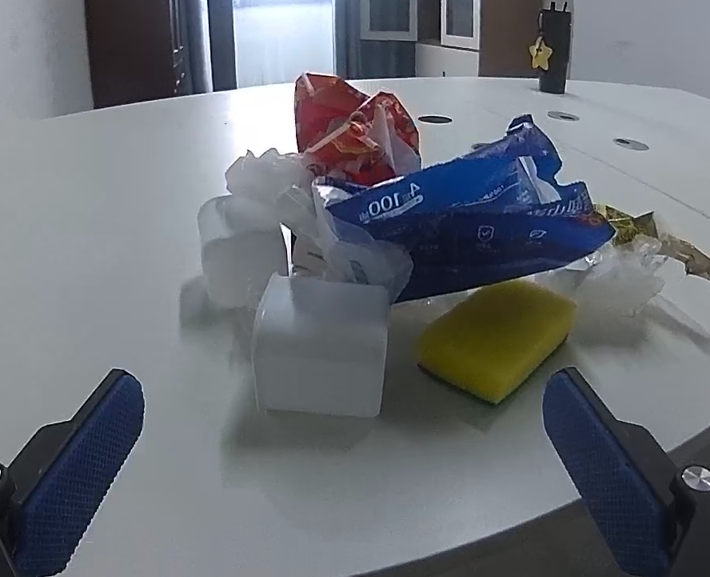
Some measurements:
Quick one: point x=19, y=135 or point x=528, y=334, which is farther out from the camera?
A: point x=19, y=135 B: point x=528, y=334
A

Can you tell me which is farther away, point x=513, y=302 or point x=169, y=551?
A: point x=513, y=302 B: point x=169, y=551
A

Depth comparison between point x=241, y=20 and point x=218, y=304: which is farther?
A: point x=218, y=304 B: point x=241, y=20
B

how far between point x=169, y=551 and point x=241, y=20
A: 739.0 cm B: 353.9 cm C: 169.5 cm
B

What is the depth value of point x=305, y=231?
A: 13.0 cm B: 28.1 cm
B

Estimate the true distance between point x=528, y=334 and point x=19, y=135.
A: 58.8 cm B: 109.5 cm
B

